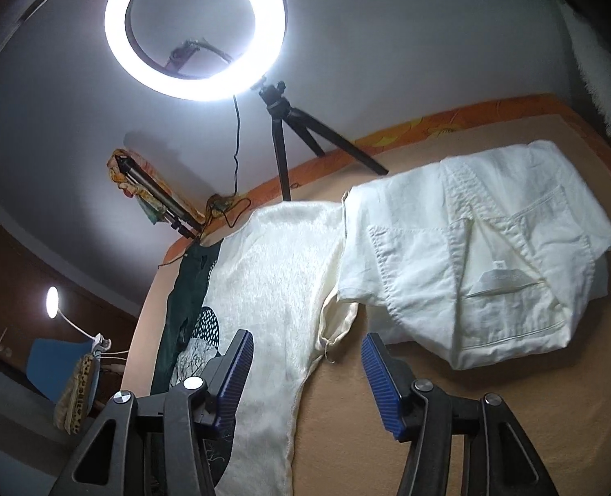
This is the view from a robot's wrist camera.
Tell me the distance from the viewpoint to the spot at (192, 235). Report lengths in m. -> 0.652 meters
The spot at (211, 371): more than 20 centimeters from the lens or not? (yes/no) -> No
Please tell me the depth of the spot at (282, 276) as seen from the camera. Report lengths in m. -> 0.323 meters
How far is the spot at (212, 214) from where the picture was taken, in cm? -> 61.3 centimeters
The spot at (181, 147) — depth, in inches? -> 19.0 inches
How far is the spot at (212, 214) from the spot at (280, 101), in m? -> 0.396 meters
